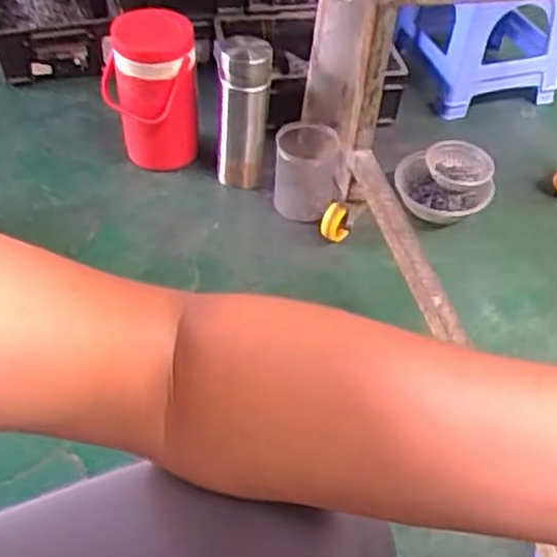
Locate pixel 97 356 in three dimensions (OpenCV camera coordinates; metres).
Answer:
(-0.074, 0.032, 0.300)

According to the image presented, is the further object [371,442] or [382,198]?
[382,198]

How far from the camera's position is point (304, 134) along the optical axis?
1.24 meters

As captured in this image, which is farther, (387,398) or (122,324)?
(122,324)

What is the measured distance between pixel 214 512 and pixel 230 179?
990mm

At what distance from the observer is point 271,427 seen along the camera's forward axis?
0.29 meters

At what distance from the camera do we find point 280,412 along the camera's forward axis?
0.28 meters

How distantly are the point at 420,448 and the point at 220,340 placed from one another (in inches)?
4.01

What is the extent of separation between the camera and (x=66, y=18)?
1.47 m

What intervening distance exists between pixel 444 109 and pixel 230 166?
1.623 ft

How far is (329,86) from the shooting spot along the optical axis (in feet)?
4.08

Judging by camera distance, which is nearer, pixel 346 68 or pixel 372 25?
pixel 372 25

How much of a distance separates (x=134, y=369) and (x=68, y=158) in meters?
1.11

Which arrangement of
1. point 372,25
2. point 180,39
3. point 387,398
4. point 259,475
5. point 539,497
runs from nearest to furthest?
point 539,497 → point 387,398 → point 259,475 → point 372,25 → point 180,39

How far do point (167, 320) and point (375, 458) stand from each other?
4.58 inches

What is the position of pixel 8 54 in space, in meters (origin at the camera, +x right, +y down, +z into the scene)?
(-0.517, -0.430, 1.422)

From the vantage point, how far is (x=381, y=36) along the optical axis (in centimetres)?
97.6

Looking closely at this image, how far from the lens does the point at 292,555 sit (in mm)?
313

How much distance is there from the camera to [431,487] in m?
0.24

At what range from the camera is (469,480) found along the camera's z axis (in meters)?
0.23

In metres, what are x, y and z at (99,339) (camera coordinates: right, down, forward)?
(-0.074, 0.025, 0.304)

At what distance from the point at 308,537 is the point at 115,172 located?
43.01 inches

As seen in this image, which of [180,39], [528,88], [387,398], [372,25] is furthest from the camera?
[528,88]
